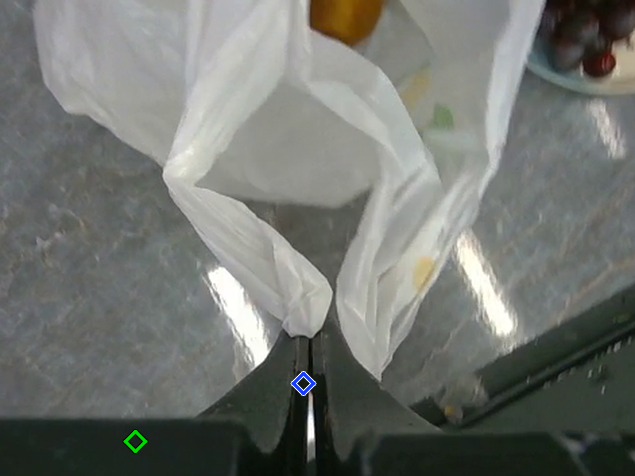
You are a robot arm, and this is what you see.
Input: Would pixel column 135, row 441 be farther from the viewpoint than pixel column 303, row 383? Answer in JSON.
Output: {"result": false}
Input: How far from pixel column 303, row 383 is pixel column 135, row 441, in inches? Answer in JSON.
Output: {"result_in": 2.7}
